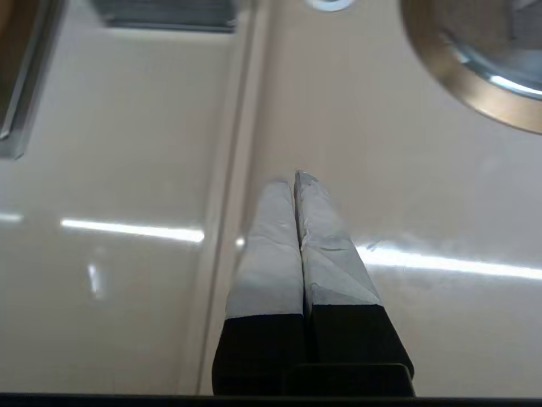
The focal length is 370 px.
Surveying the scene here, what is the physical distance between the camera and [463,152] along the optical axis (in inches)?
12.99

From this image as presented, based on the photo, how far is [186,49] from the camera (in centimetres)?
37.2

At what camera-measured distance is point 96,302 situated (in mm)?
311

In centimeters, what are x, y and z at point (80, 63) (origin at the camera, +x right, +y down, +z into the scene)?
(-19.9, -14.6, 37.5)

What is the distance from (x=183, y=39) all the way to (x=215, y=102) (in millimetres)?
83

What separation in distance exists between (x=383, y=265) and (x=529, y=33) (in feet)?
0.879

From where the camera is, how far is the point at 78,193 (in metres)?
0.337

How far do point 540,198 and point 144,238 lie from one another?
343mm

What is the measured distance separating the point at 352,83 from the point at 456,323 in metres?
0.230

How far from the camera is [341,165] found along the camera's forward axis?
1.097 feet

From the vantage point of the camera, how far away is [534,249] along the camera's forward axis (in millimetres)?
304

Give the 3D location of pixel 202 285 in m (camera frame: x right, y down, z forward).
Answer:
(-0.059, 0.070, 0.311)

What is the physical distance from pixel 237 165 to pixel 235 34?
0.464 ft

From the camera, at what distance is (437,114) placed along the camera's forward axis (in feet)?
1.120

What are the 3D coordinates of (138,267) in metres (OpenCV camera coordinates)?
(-0.117, 0.056, 0.317)

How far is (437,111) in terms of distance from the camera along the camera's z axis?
1.123 feet

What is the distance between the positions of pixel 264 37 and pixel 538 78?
26.0 cm

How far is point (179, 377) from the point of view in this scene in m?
0.293
